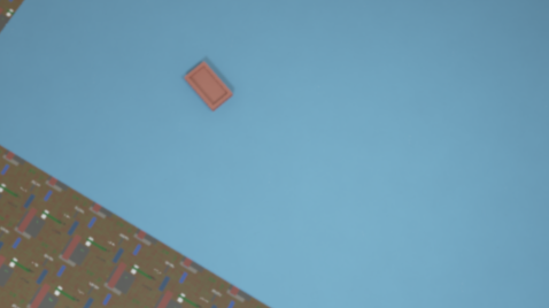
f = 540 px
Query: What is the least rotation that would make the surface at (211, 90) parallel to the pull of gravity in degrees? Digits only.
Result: 90
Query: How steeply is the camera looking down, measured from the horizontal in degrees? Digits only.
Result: 80
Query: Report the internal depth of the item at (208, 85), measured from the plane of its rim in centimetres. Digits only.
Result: 0.8
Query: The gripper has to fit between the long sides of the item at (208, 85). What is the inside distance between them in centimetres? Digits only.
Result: 3.6
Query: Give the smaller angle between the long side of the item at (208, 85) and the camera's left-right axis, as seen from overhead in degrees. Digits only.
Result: 49
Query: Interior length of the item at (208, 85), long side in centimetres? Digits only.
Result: 7.2
